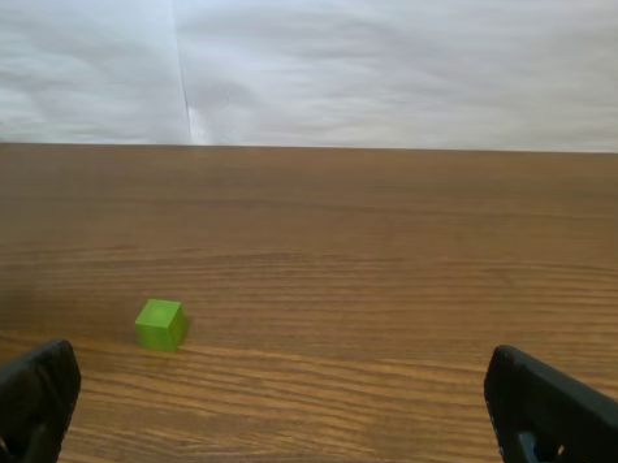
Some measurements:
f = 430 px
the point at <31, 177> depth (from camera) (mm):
558
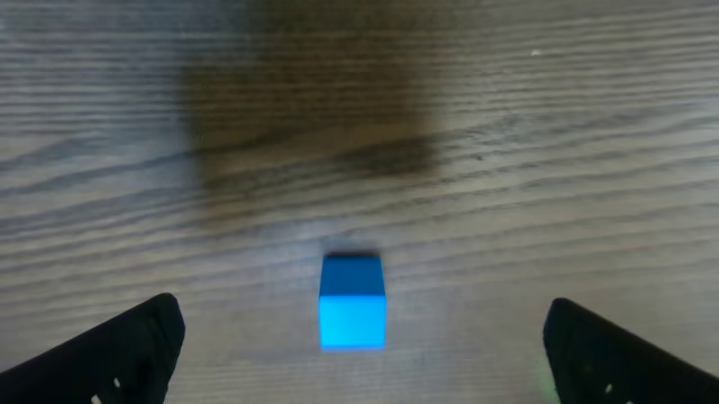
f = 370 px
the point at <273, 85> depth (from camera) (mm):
128
